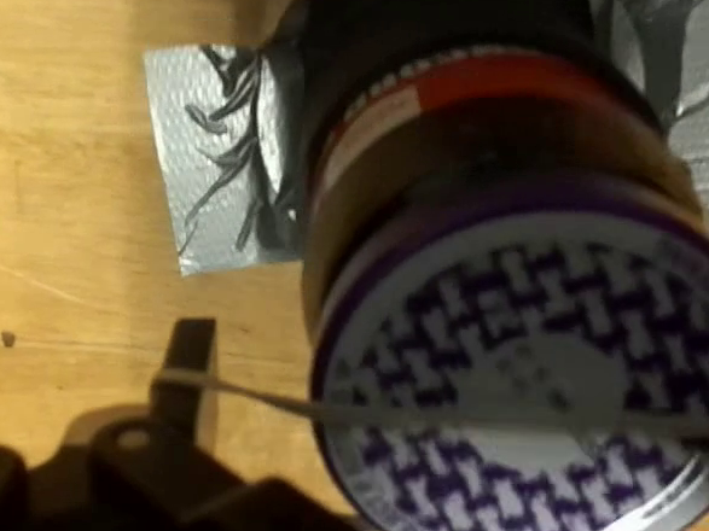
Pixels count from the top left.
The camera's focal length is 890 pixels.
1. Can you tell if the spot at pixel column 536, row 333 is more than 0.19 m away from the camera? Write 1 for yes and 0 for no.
0
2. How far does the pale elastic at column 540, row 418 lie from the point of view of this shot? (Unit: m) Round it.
I'd estimate 0.14 m.
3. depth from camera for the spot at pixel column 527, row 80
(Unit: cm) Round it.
I'd say 16 cm.
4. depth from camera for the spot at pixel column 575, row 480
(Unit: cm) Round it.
It's about 14 cm away.
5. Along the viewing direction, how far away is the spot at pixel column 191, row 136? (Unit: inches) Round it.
It's 10 in away.
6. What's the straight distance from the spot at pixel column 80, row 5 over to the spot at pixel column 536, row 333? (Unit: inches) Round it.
Close to 6 in.
